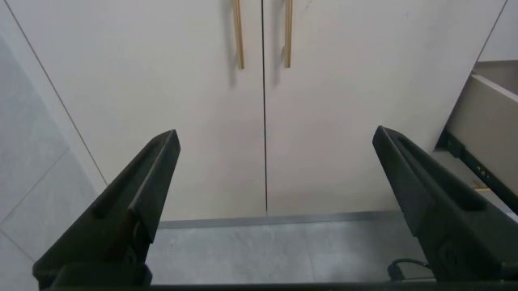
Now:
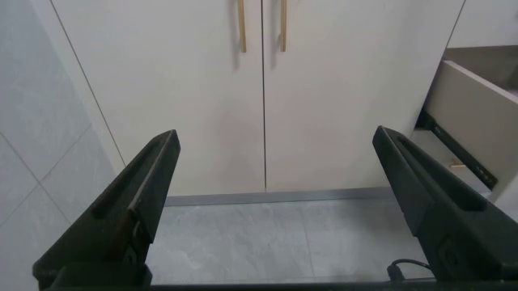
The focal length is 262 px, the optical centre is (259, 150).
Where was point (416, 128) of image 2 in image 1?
[437, 149]
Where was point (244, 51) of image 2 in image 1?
[241, 66]
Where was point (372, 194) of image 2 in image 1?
[383, 215]
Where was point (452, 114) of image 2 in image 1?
[484, 137]
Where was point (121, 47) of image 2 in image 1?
[98, 62]
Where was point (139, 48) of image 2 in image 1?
[118, 63]
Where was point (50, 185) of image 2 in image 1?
[13, 226]
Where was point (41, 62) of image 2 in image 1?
[0, 81]
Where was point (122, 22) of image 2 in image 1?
[97, 33]
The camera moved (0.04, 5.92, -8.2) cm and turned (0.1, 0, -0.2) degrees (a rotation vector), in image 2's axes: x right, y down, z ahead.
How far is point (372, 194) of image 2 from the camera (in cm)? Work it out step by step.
Match in image 1: (383, 215)
Lens distortion: small
With the camera's turn undone = (383, 215) rotated by (-0.1, 0, 0.2) degrees = (383, 216)
Parallax in y = 216 − 194 = 22 px
Pixels from centre = 216 − 150 = 66 px
Depth = (focal length × move down − pixels from centre × move ahead) / parallax = (262 × 5.92 − 66 × (-8.2)) / 22 = (1551.04 − (-541.2)) / 22 = 2092.24 / 22 = 95.1 cm
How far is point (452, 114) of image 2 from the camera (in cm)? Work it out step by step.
Match in image 1: (484, 137)
Lens distortion: small
With the camera's turn undone = (484, 137) rotated by (-0.1, 0, 0.2) degrees = (484, 138)
Parallax in x = 484 − 452 = 32 px
Pixels from centre = 484 − 259 = 225 px
Depth = (focal length × move right − pixels from centre × move ahead) / parallax = (262 × 0.04 − 225 × (-8.2)) / 32 = (10.48 − (-1845)) / 32 = 1855.48 / 32 = 58.0 cm
